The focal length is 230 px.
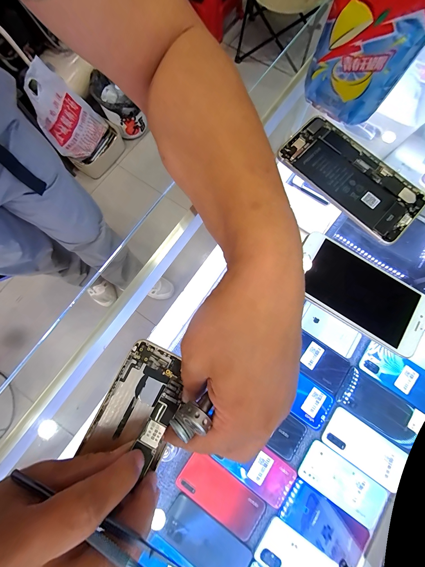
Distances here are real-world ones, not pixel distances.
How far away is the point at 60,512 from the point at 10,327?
1.290 metres

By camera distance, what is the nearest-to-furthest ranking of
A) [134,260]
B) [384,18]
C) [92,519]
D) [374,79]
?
[92,519] < [384,18] < [374,79] < [134,260]

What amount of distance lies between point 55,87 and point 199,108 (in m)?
1.277

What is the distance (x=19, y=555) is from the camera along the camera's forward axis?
11.3 cm

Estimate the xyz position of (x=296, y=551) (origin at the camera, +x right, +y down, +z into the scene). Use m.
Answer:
(0.147, 0.469, 0.397)

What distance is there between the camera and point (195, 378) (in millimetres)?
154

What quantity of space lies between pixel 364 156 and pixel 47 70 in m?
1.340

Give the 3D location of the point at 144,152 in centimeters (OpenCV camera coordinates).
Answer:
(-38.4, -73.4, 127.2)

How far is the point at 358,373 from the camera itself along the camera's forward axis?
463 millimetres

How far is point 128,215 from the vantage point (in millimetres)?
1332

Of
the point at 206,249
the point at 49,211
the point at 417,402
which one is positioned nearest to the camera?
the point at 417,402

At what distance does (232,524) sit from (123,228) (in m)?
1.334

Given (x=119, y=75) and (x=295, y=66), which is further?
(x=295, y=66)

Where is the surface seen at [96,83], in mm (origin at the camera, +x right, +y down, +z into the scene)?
(-573, -986, 1117)

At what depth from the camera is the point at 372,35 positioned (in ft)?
0.626

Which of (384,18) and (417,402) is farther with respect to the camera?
(417,402)

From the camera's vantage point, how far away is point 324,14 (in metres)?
1.212

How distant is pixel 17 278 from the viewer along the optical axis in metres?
1.106

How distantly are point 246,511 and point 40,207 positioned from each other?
0.782m

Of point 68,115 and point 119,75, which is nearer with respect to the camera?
point 119,75

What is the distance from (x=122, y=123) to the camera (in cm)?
119.9

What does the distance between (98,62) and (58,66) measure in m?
1.364

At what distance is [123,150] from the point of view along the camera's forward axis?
126.8 cm
